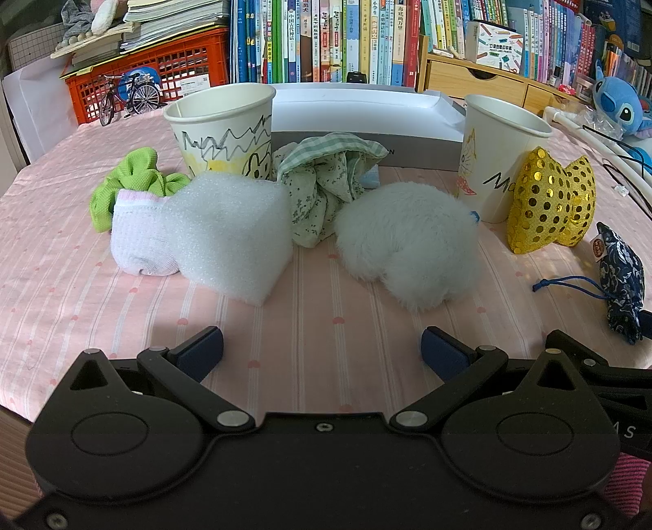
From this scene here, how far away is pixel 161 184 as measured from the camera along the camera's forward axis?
0.20 metres

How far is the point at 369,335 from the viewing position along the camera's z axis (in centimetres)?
15.5

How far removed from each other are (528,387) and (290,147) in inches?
8.34

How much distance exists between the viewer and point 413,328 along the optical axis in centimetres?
15.7

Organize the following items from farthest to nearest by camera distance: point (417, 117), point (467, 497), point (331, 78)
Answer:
1. point (331, 78)
2. point (417, 117)
3. point (467, 497)

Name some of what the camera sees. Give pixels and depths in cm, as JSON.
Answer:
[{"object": "white fluffy ball", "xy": [407, 244], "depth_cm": 15.7}, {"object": "flat grey box", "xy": [358, 118], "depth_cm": 37.7}, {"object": "white sock", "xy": [140, 236], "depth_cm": 16.1}, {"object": "red crate", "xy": [197, 51], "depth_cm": 42.5}, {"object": "green scrunchie", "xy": [130, 179], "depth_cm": 18.5}, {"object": "green patterned cloth", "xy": [326, 191], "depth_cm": 18.6}]

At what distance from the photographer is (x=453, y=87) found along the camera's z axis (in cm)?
49.8

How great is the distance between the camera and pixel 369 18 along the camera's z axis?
1.494 feet

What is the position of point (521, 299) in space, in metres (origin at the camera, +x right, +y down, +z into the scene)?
(0.131, 0.028, 0.170)

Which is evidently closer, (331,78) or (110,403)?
(110,403)

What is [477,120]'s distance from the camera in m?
0.18

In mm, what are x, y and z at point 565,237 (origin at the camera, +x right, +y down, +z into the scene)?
(200, -16, 193)

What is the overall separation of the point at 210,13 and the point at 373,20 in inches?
11.99

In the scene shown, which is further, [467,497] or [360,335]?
[360,335]

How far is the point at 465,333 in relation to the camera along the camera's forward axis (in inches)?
6.06

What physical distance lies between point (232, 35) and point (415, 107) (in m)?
0.35

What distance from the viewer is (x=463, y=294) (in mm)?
159

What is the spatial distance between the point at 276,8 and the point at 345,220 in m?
0.51
